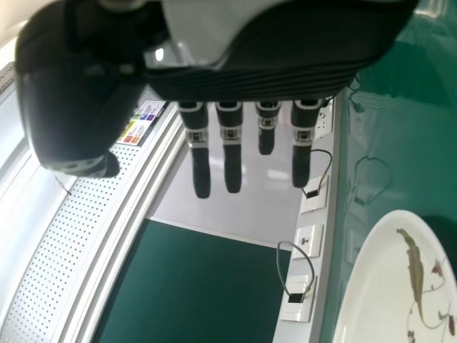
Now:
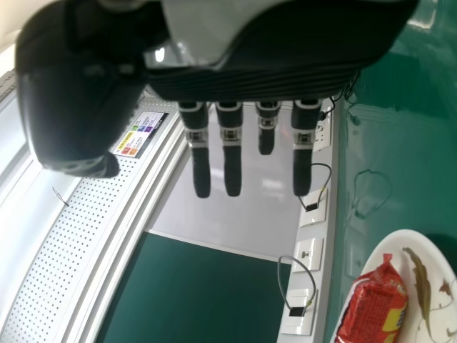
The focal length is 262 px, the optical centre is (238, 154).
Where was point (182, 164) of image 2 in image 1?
[182, 155]
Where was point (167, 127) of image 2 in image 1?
[167, 118]
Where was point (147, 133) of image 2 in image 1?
[149, 122]
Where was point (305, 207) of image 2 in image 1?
[306, 194]
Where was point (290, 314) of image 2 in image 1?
[290, 301]
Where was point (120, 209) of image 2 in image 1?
[122, 197]
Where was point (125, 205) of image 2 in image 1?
[127, 193]
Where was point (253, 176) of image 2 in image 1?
[254, 164]
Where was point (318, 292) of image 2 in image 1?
[317, 278]
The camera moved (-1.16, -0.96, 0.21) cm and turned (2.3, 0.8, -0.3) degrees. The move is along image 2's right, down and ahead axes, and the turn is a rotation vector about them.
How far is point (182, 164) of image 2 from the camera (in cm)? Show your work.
Same point in image 1: (182, 155)
Lens distortion: small
Without the rotation = (182, 155) rotated by (-2.3, -0.8, 0.3) degrees = (178, 165)
Parallax in x = 178 - 182 = -4 px, too small to triangulate
Estimated depth ~ 122.6 cm
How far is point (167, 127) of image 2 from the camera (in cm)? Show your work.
Same point in image 1: (167, 118)
Lens distortion: small
Without the rotation = (167, 118) rotated by (-2.3, -0.8, 0.3) degrees = (164, 128)
Parallax in x = 164 - 167 = -3 px, too small to triangulate
Estimated depth ~ 141.9 cm
